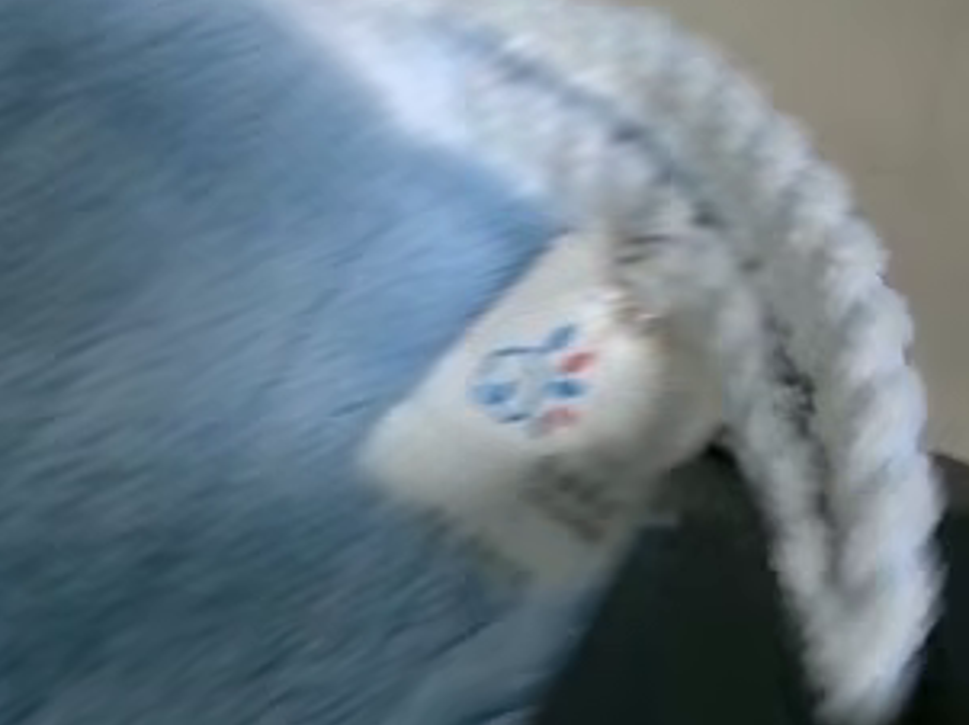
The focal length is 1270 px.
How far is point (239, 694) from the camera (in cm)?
9.5
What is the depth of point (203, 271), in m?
0.104
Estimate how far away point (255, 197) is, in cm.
10.6
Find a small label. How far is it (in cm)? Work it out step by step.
Position in the image: (537, 431)
Edges: (453, 531), (653, 323)
Apparent span = sqrt((653 - 453)**2 + (531 - 323)**2) = 289 px
Actual span ~ 2.4 cm
Depth = focal length * actual span / apparent span = 1270 * 2.4 / 289 = 10.5 cm
